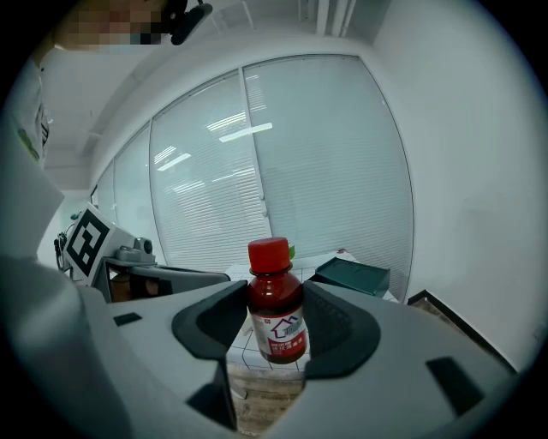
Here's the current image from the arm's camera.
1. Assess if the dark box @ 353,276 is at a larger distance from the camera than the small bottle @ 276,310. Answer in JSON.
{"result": true}
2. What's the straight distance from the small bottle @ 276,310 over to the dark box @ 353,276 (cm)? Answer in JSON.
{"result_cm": 44.4}
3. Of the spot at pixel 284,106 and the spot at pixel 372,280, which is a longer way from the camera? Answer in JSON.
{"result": "spot at pixel 284,106"}
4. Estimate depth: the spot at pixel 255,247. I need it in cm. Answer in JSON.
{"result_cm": 8.9}
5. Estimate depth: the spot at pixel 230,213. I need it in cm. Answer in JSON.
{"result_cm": 86.0}
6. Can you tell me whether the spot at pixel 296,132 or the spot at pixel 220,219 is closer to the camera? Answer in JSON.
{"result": "spot at pixel 296,132"}
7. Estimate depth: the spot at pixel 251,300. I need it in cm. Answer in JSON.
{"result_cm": 8.8}
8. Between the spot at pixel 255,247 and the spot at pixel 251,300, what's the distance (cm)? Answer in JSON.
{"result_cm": 4.3}
